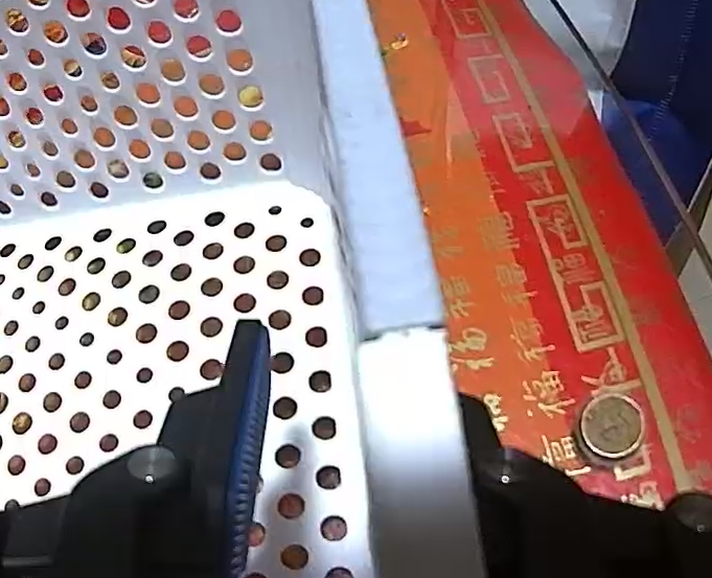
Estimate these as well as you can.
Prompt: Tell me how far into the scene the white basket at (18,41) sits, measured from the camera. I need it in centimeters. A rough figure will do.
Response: Roughly 18 cm from the viewpoint.

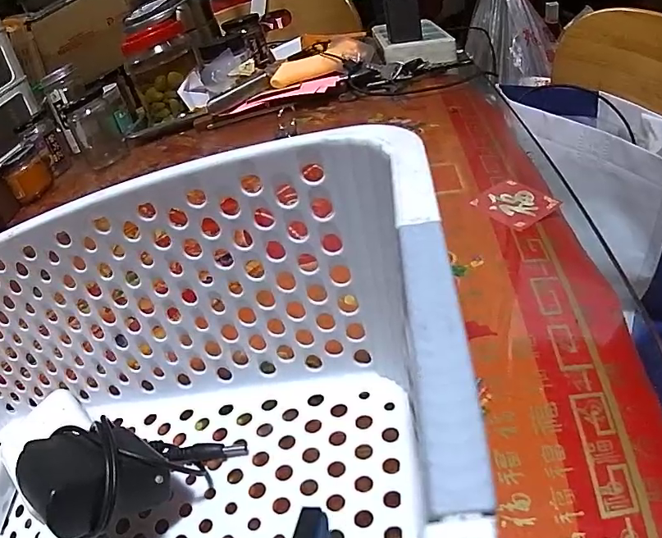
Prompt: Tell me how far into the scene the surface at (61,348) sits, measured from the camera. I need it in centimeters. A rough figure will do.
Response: Roughly 24 cm from the viewpoint.

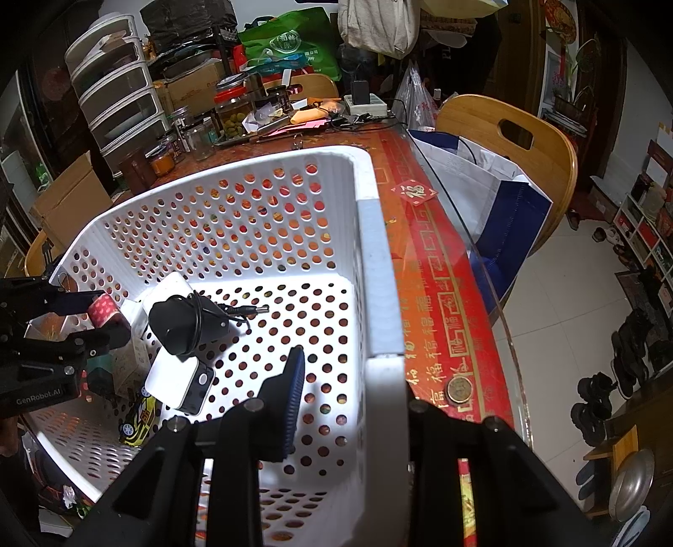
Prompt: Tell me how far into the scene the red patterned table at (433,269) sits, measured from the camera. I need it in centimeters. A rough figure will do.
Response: Roughly 24 cm from the viewpoint.

